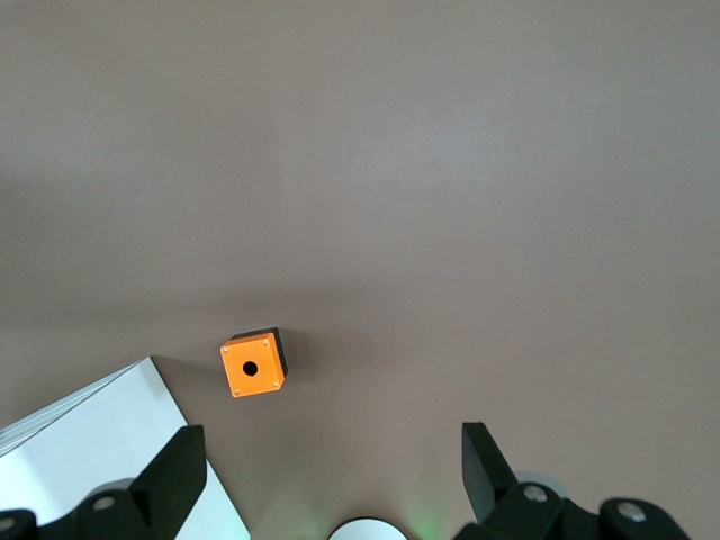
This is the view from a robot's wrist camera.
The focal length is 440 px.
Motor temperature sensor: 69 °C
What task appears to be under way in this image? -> The gripper may be approaching the small block to pick it up, although the task is not certain.
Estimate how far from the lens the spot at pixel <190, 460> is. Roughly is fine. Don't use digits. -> one hundred thirty-six millimetres
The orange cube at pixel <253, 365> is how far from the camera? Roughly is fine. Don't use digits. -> six hundred thirty millimetres
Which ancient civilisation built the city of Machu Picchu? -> The Inca civilisation built Machu Picchu.
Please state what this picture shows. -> The picture shows a small orange and black block on a plain greyish-brown surface, with a white object and dark gripper fingers near the lower edge.
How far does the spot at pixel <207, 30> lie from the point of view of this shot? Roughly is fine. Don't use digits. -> six hundred ten millimetres
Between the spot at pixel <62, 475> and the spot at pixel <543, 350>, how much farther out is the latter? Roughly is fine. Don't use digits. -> two hundred twenty-three millimetres
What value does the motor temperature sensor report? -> 69 °C
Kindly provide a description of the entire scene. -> A plain greyish-brown surface fills most of the view, and the two black fingers of a gripper enter from the bottom. A small block with an orange face and a dark hole in its centre rests on the surface. A flat-faced white object with a sharp corner occupies the lower left, and part of a rounded white object is visible at the bottom edge.
